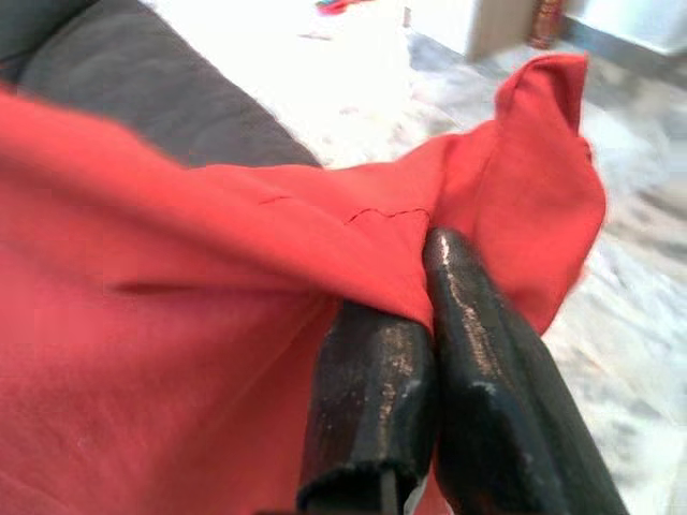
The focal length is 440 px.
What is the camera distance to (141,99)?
48.6 centimetres

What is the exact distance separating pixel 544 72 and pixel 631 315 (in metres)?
0.998

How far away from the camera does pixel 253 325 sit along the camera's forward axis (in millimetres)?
79

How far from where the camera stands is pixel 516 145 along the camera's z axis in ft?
0.321

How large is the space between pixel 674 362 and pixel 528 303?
3.222ft

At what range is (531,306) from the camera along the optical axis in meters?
0.096

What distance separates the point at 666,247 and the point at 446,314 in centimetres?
120.3

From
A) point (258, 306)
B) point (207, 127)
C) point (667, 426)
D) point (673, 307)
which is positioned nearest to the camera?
point (258, 306)

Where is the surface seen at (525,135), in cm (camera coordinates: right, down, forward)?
(4.2, -2.7, 9.7)

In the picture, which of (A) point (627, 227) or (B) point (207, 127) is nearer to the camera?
(B) point (207, 127)

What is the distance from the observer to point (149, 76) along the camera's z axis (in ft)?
1.682

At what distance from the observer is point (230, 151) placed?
1.358ft

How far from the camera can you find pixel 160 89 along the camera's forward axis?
0.493 meters

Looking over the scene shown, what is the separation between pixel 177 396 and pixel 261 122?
41.1cm

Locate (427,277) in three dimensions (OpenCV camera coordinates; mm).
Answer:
(14, 4, 72)

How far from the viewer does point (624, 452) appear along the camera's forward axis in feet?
2.435

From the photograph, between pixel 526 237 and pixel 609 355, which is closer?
pixel 526 237

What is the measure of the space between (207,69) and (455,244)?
55.1 centimetres

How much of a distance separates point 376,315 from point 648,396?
97.0 centimetres

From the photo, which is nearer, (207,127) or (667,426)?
(207,127)

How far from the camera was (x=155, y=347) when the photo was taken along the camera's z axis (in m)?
0.087

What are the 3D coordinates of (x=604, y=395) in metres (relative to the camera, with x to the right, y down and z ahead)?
(0.494, 0.271, 0.799)

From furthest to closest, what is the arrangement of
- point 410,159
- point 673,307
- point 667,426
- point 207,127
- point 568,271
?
point 673,307
point 667,426
point 207,127
point 410,159
point 568,271
